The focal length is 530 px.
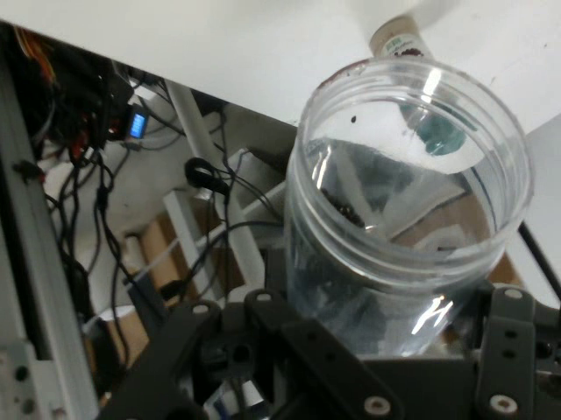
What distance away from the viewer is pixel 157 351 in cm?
11.9

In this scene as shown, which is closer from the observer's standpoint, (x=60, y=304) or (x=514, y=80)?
(x=60, y=304)

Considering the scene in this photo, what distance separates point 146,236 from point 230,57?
146.0cm

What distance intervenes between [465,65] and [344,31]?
0.177 metres

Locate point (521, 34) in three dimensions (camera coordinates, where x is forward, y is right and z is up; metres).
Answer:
(0.497, 0.223, 0.163)

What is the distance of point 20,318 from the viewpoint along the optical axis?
443 millimetres

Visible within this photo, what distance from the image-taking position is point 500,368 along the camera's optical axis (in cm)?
10.6

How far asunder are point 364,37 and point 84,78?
403mm

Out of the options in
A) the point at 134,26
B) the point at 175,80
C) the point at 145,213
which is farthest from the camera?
the point at 145,213

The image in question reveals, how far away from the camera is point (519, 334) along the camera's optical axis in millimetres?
119

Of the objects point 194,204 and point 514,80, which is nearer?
point 514,80

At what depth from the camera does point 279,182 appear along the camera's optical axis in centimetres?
173.5

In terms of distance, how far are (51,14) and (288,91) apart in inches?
7.69

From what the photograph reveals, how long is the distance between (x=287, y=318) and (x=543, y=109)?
2.298 feet

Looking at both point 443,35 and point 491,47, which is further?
point 491,47

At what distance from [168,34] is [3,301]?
0.904ft

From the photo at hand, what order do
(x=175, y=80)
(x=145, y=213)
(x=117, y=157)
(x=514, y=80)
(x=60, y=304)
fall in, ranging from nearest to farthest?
1. (x=175, y=80)
2. (x=60, y=304)
3. (x=514, y=80)
4. (x=117, y=157)
5. (x=145, y=213)

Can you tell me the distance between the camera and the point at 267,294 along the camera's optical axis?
148 millimetres

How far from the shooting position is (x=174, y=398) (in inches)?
4.02

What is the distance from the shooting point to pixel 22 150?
539 millimetres

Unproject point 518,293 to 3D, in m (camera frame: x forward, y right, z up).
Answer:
(0.153, 0.068, -0.024)

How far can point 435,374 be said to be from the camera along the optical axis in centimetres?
11.2

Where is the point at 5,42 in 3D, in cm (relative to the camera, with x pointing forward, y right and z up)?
(59.8, -30.8, 18.7)
